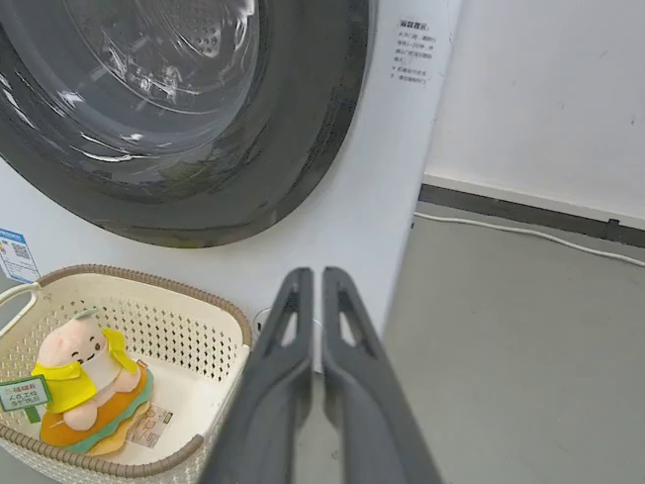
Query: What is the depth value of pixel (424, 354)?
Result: 75.2 cm
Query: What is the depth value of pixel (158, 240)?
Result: 54.0 cm
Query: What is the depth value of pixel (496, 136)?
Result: 95.5 cm
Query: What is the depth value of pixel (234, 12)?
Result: 45.7 cm
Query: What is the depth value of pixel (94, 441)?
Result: 54.5 cm
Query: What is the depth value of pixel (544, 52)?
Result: 84.7 cm
